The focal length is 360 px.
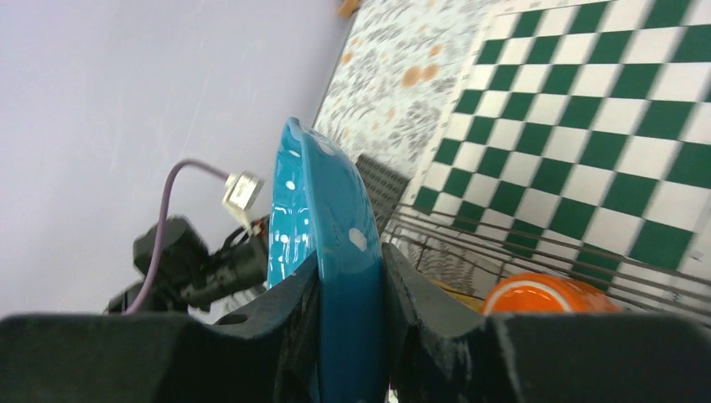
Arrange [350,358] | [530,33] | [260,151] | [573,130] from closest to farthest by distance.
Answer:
[350,358], [573,130], [530,33], [260,151]

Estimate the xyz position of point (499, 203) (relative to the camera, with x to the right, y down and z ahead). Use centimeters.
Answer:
(16.5, -0.2, 42.5)

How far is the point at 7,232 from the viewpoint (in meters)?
0.605

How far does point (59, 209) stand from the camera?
640 mm

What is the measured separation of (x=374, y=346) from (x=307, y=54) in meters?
0.844

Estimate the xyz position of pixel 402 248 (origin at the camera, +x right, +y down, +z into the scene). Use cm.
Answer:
(6.1, 6.1, 51.7)

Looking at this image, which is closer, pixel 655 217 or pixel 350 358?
pixel 350 358

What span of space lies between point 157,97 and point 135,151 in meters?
0.111

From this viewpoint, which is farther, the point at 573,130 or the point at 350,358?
the point at 573,130

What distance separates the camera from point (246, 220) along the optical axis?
0.436 metres

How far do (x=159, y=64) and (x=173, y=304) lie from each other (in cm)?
48.3

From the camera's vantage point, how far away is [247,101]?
31.13 inches

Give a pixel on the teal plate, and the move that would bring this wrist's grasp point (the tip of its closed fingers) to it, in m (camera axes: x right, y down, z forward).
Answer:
(323, 210), offset (-0.011, -0.017, -0.030)

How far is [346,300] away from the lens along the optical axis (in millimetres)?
109

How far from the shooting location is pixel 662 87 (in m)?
0.336

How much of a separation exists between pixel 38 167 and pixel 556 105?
795 mm

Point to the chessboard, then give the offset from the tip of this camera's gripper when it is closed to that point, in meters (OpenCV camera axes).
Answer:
(604, 126), offset (0.249, -0.098, 0.214)

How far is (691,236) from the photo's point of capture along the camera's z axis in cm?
29.4

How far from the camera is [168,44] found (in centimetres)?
67.8

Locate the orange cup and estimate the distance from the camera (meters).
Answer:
(536, 298), 0.265 meters
